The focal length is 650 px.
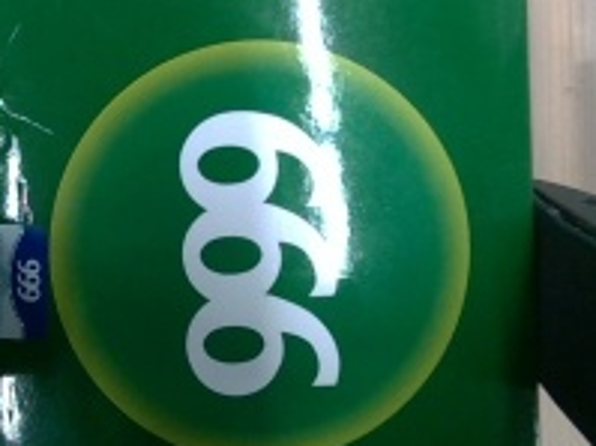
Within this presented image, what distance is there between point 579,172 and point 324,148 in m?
0.16

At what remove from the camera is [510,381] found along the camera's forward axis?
0.297ft

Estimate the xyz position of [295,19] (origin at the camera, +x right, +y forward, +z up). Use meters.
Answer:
(0.000, 0.077, 0.024)

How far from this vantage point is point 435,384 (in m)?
0.09

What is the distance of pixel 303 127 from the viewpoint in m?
0.08

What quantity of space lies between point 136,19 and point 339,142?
29 millimetres

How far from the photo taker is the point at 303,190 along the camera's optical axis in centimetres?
8.0

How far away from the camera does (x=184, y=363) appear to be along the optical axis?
0.08 metres

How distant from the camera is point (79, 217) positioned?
77 millimetres

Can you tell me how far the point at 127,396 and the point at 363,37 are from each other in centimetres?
5.3

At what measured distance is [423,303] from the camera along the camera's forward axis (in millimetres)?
86

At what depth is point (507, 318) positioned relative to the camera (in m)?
0.09

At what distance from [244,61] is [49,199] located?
2.9cm

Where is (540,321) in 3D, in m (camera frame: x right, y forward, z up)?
(0.031, 0.093, -0.013)
